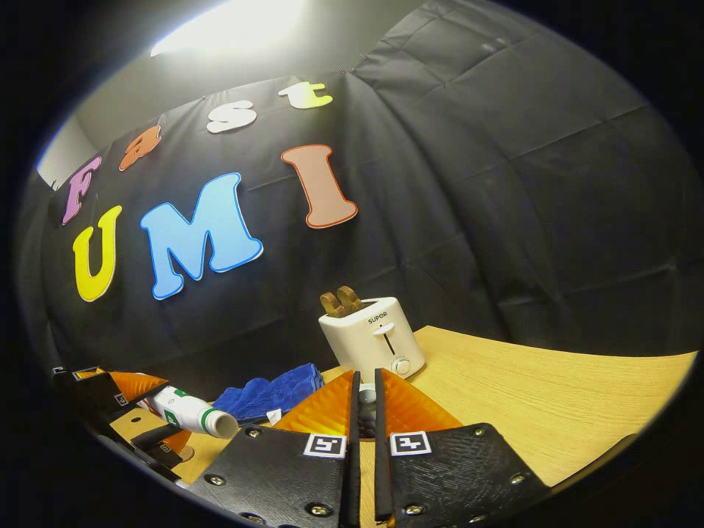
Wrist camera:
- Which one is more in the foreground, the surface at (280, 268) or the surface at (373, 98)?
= surface at (280, 268)
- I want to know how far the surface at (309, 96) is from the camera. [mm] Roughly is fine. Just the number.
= 809
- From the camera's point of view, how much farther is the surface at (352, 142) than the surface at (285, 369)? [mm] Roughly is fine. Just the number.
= 219
